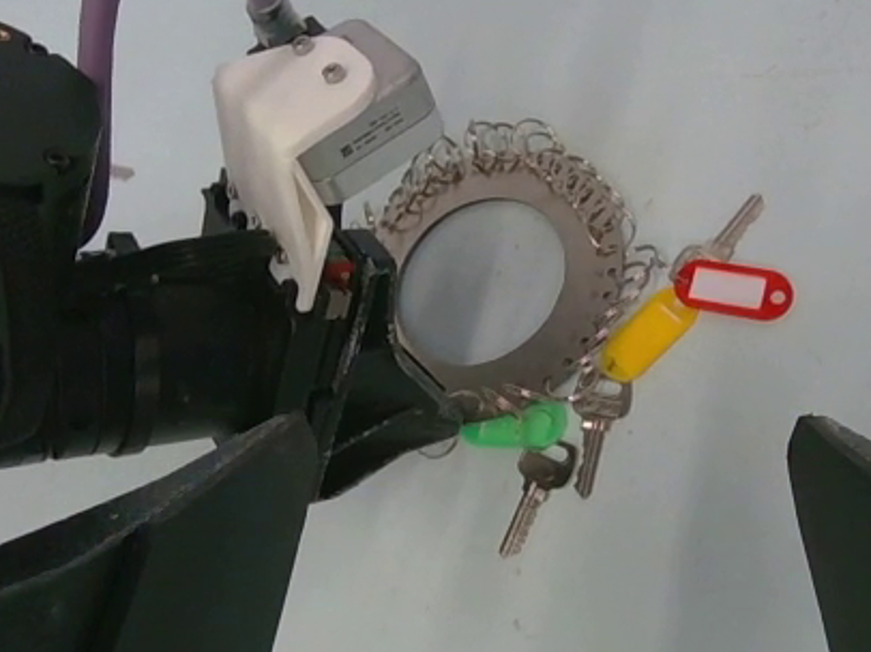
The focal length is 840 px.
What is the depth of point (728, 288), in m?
0.344
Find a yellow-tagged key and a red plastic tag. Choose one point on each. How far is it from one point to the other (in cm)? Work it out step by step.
Yellow-tagged key: pixel (663, 320), depth ~ 34.8 cm
Red plastic tag: pixel (741, 290), depth ~ 34.2 cm
Difference in the image plane ~ 3.3 cm
Depth difference = 34.8 - 34.2 = 0.6 cm
Straight-line distance = sqrt(difference in the image plane**2 + depth difference**2) = sqrt(3.3**2 + 0.6**2) = 3.4 cm
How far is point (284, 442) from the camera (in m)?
0.135
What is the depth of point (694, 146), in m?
0.378
